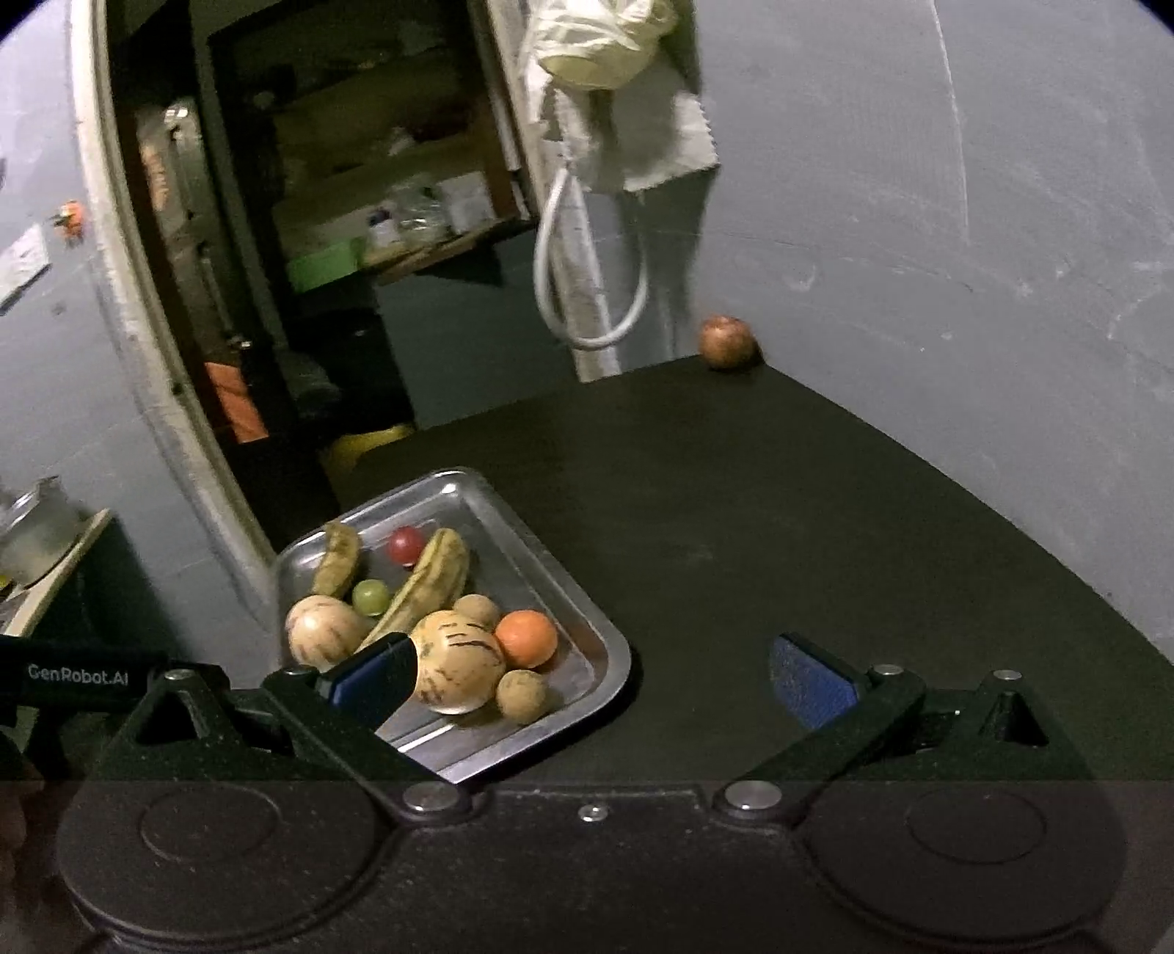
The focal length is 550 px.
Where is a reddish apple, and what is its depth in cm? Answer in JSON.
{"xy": [727, 342], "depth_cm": 57.2}
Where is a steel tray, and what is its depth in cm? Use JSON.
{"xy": [588, 610], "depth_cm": 31.1}
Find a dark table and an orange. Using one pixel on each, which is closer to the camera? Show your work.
Dark table: pixel (808, 514), depth ~ 36.4 cm
Orange: pixel (525, 637), depth ~ 28.9 cm
Compare the depths: 28.9 < 36.4
Answer: orange
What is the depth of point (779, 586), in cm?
31.4
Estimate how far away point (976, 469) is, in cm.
33.2
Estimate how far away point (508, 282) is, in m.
1.182
